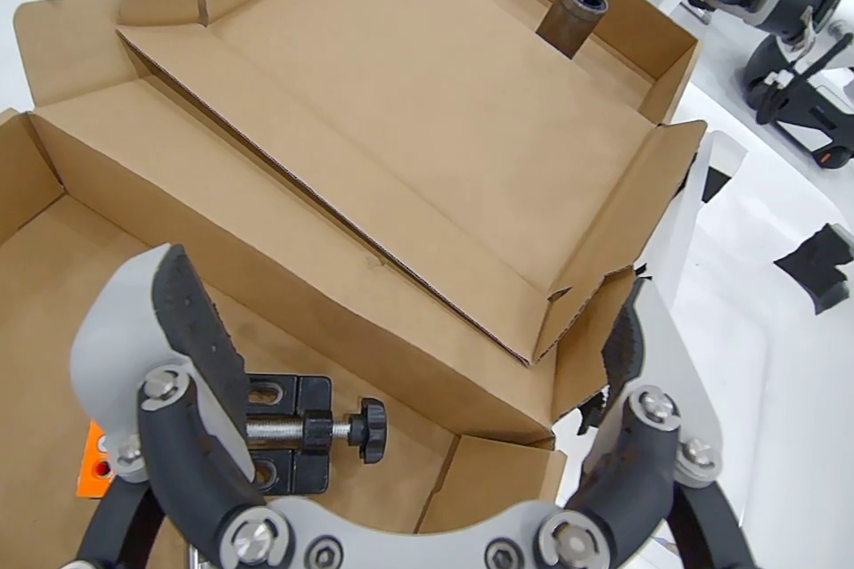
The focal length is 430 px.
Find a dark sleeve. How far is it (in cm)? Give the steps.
Location: (570, 22)
Edge pixels: (552, 3), (593, 30)
Size in pixels = √((593 − 552)² + (30 − 3)²) = 49 px
Real size ≈ 5.0 cm
Distance from the camera = focal length × real size / size in pixels = 430 × 5.0 / 49 = 43.9 cm
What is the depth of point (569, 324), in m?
0.235
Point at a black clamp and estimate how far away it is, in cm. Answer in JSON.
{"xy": [293, 433], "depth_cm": 20.1}
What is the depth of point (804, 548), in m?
0.297
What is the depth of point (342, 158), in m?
0.268
